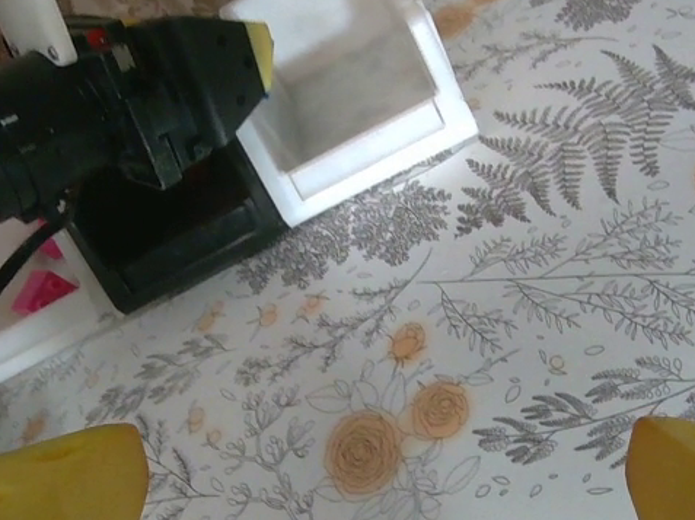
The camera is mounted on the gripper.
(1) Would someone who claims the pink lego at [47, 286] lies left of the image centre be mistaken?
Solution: no
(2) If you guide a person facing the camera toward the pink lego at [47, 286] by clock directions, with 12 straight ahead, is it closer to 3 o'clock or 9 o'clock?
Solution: 3 o'clock
